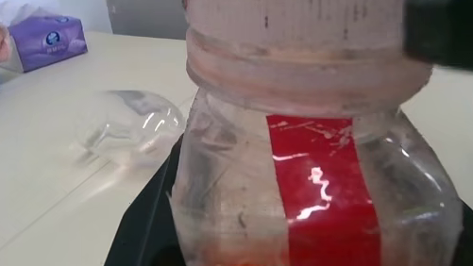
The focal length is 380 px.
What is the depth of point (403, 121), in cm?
6.7
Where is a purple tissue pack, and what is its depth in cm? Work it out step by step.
Pixel: (44, 41)
Edge pixels: (31, 17), (46, 65)
Size in pixels = √((46 − 31)² + (65 − 17)²) = 50 px
Physical size ≈ 8.4 cm
Distance from the camera = focal length × physical size ÷ size in pixels = 380 × 8.4 ÷ 50 = 63.8 cm
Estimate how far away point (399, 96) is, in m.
0.06
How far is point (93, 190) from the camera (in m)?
0.32
